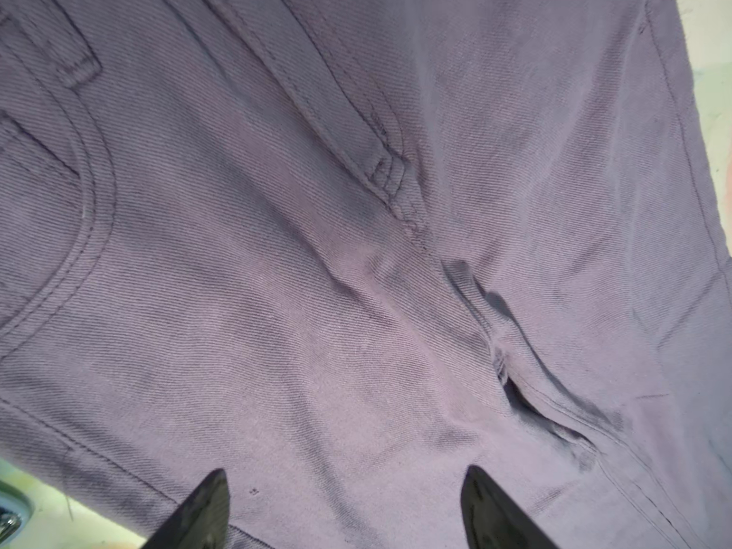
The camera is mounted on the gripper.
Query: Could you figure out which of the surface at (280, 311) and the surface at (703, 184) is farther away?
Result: The surface at (703, 184).
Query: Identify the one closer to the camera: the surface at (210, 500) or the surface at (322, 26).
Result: The surface at (210, 500).
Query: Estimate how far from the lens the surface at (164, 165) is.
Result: 5.1 inches.
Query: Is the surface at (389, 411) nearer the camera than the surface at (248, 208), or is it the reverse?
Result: The surface at (248, 208).
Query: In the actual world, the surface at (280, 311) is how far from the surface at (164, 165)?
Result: 3.1 inches.
